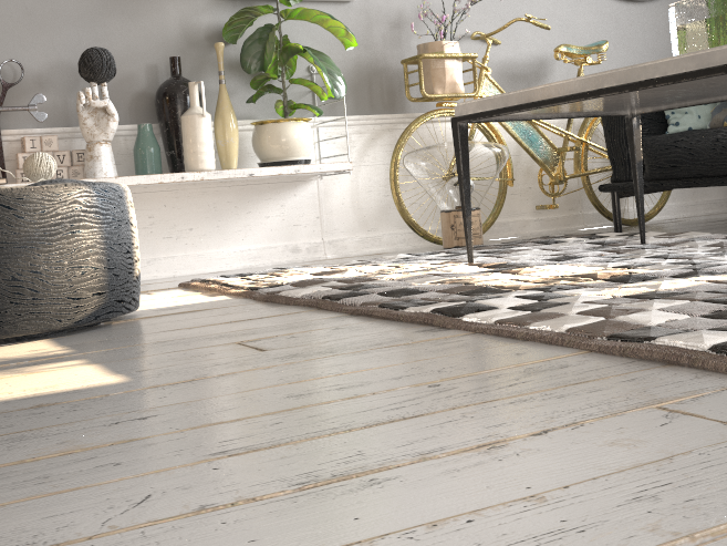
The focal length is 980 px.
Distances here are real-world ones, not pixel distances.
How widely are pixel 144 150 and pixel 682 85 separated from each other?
200 centimetres

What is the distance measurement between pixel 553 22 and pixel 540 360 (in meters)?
3.58

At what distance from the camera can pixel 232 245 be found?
3950 millimetres

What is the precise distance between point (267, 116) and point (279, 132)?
30 centimetres

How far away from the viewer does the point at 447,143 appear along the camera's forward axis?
384cm

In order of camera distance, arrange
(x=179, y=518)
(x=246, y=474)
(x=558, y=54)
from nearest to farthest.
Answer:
(x=179, y=518) → (x=246, y=474) → (x=558, y=54)

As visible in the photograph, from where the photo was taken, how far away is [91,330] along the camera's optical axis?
2267mm

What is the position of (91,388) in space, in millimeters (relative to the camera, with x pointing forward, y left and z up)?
(1515, 415, -174)

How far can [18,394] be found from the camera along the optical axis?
59.6 inches

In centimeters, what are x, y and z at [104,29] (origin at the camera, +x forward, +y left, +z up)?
(368, 99, 93)

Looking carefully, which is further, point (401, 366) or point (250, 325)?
point (250, 325)

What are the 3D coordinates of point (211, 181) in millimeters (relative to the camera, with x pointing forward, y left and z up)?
(3750, 583, 354)

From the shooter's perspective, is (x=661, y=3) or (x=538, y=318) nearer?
(x=538, y=318)

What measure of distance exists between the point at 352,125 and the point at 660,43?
1.87m

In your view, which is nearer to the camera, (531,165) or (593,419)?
(593,419)

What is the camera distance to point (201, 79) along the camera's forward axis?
12.7 feet

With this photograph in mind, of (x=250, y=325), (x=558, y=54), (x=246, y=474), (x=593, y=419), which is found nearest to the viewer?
(x=246, y=474)

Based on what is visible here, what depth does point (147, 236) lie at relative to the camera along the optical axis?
3788mm

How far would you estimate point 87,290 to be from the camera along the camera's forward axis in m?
2.21

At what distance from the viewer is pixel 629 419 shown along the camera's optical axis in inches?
41.5

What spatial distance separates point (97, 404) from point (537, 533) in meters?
0.81

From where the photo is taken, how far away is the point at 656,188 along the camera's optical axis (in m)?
3.96

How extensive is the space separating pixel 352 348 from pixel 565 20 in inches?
137
